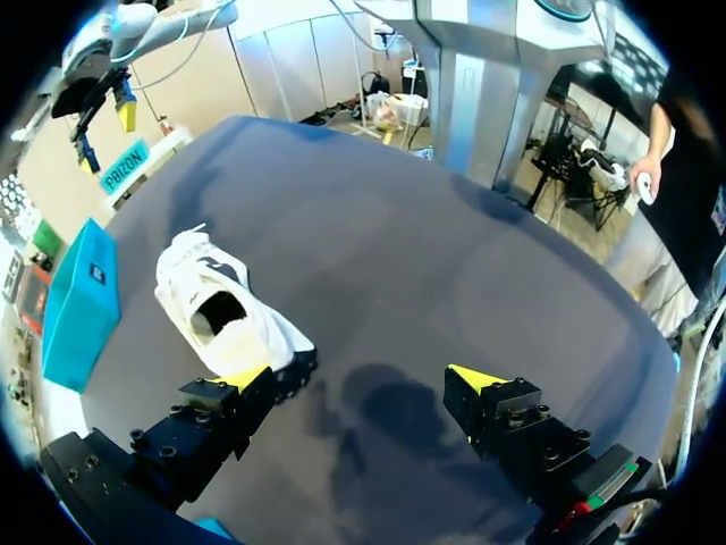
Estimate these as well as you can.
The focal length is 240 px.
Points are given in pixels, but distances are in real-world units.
Query: The point at (374, 245) from the point at (447, 116), distance? Round it.
Result: 54 centimeters
Query: The point at (414, 94) from the point at (172, 161), distance? Round it.
Result: 229 centimeters
Query: The point at (227, 159) from the point at (454, 254), distance? Round it.
Result: 59 centimeters
Query: Of the point at (227, 159) and the point at (414, 94), which one is farther from the camera?
Result: the point at (414, 94)
Query: Can you tell how far the point at (266, 234) is from the camera? Round it.
Result: 34 centimeters
Query: From the camera, how far is the point at (454, 254)? Round it.
Result: 29 centimeters
Query: Estimate how far from the lens the point at (374, 245) is. Round it.
Result: 31 centimeters
